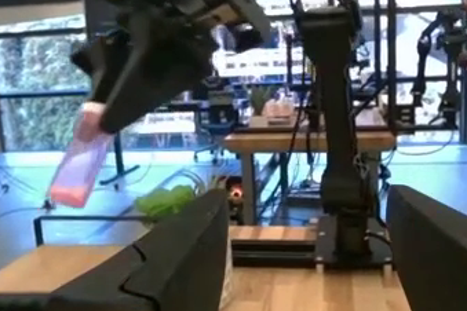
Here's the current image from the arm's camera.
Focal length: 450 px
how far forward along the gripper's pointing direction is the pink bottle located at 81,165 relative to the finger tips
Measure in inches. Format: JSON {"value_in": 6.2}
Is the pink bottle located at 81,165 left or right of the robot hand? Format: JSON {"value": "left"}
